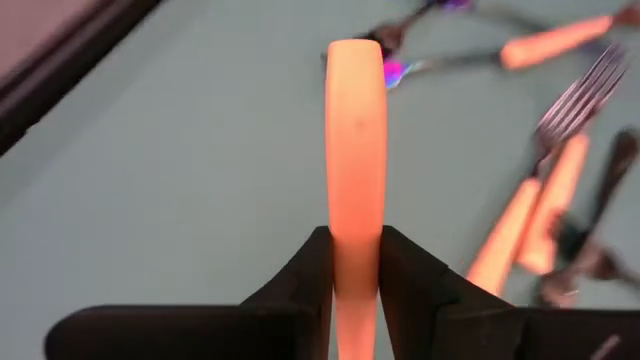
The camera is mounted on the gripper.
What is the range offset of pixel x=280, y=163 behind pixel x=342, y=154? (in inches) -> 5.2
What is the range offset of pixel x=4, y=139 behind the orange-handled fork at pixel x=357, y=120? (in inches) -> 4.4
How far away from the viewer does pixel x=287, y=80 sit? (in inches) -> 9.2
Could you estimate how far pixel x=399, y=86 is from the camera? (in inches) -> 9.6
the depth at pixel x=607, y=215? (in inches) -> 9.4
